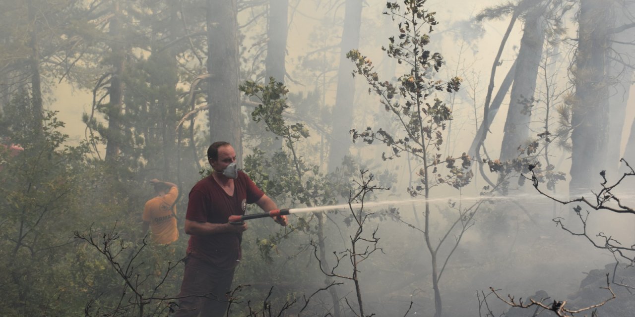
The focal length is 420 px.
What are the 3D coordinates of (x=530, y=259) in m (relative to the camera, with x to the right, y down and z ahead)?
(4.93, 2.35, 9.66)

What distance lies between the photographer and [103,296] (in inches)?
223

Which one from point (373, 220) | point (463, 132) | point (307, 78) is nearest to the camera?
point (373, 220)

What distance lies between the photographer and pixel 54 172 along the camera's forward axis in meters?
6.12

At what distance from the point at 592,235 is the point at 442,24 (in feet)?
107

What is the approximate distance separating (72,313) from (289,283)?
11.5ft

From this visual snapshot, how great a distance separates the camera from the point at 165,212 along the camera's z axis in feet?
24.2

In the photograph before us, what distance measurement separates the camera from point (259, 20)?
30.0 metres

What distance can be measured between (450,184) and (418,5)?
2.86 m

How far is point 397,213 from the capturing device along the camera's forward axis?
655cm

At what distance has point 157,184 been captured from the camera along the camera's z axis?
8.04 meters

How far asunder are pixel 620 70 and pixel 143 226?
57.3 ft

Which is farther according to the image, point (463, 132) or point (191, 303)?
point (463, 132)

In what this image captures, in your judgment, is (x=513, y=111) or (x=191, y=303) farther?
(x=513, y=111)

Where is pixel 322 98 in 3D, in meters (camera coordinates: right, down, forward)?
(0.45, -5.23, 36.28)

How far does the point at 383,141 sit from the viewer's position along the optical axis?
615cm

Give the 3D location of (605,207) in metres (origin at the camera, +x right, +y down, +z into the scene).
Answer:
(1.44, 0.24, 2.08)

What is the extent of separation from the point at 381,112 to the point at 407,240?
43.7 feet

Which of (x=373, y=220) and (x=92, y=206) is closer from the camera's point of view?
(x=92, y=206)

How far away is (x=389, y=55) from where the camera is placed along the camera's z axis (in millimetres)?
5340

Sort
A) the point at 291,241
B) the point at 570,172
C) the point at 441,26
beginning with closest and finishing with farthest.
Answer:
the point at 291,241 → the point at 570,172 → the point at 441,26

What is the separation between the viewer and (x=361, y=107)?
3638cm

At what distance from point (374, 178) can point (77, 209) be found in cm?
1134
